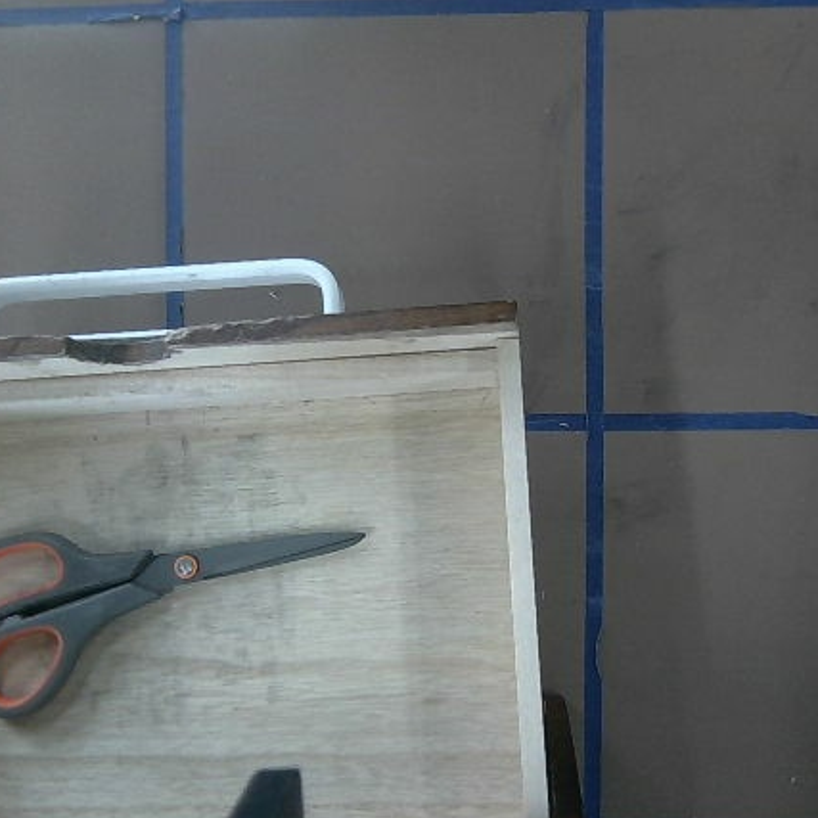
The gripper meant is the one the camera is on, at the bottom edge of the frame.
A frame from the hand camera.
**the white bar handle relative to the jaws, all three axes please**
10.9 centimetres left / 11.4 centimetres up / 23.1 centimetres forward

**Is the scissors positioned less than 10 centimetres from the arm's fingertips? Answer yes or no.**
No

